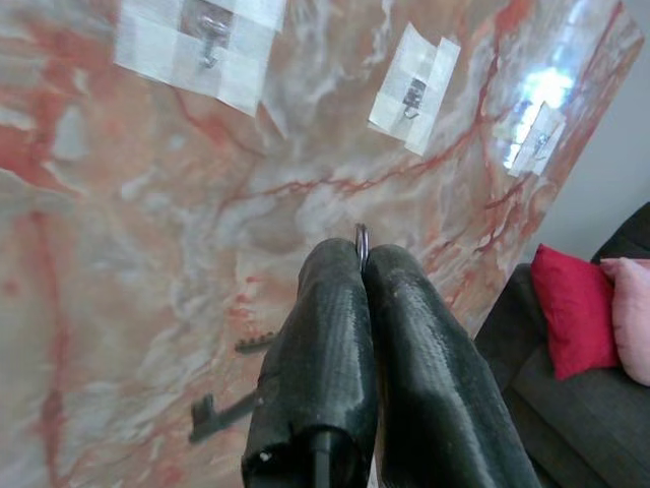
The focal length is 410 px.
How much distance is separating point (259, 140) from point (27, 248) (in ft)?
0.56

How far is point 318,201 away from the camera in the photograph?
38.9 cm

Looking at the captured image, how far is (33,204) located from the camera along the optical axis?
0.822 feet

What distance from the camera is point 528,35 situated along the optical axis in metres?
0.46

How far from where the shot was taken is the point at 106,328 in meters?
0.32

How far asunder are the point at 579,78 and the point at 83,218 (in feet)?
2.11

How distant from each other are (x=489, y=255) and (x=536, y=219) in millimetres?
135

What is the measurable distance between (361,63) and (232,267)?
205mm

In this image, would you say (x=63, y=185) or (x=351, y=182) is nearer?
(x=63, y=185)

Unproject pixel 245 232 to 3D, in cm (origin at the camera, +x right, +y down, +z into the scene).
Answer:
(-6.7, -0.4, 35.6)

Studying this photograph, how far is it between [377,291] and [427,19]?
35.1 centimetres

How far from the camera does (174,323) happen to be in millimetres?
357

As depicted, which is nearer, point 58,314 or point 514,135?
point 58,314

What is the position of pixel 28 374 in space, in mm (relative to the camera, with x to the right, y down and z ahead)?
(-215, 101, 301)

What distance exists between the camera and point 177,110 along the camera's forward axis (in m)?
0.27

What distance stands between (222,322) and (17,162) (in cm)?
21.3

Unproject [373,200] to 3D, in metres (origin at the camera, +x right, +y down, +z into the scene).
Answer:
(0.052, -0.038, 0.434)

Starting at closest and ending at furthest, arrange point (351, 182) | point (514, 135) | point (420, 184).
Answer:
point (351, 182), point (420, 184), point (514, 135)

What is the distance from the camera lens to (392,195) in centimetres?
44.9

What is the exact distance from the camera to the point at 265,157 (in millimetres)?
329

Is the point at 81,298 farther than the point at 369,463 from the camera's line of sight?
Yes

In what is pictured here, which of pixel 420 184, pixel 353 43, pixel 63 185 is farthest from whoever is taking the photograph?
pixel 420 184

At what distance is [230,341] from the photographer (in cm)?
40.6
